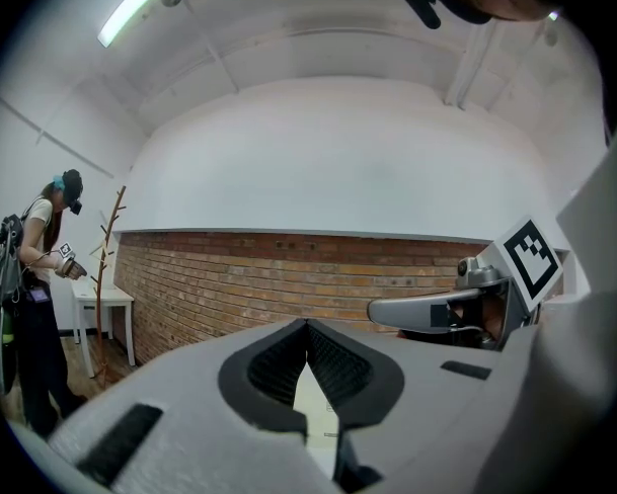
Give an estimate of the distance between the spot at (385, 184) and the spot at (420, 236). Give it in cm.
Approximately 30.9 cm
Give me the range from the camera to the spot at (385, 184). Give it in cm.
Approximately 69.8 cm
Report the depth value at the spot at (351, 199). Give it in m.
Approximately 0.708 m
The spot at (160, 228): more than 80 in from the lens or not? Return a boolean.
False
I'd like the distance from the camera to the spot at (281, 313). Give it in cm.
Approximately 77.9 cm
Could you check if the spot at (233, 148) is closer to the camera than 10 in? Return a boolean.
False
